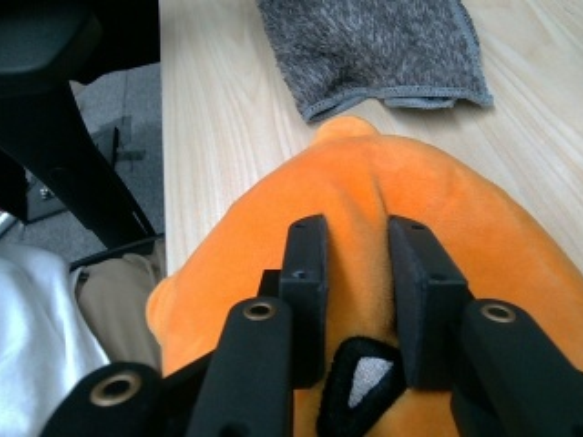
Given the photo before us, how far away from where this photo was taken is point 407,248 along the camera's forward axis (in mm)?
81

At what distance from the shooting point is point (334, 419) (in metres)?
0.076

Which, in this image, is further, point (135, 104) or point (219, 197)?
point (135, 104)

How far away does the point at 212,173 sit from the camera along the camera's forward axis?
249 mm

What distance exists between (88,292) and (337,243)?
0.281 meters

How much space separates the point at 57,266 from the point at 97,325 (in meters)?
0.080

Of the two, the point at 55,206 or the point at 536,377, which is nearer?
the point at 536,377

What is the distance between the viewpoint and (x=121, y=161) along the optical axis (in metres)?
1.330

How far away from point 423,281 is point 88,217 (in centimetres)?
48.6

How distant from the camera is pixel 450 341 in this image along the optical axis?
2.72 inches

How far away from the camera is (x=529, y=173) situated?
190 mm

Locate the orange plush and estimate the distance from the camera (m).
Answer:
(478, 264), 0.092 m

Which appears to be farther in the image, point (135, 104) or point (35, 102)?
point (135, 104)

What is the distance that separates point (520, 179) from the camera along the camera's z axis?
190 mm

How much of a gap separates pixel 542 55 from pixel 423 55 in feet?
0.241

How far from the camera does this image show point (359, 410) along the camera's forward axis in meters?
0.076

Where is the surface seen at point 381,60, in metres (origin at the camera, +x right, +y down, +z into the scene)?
(0.050, -0.087, 0.216)

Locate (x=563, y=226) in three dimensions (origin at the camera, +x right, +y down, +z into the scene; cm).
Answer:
(12.4, 0.4, 17.2)
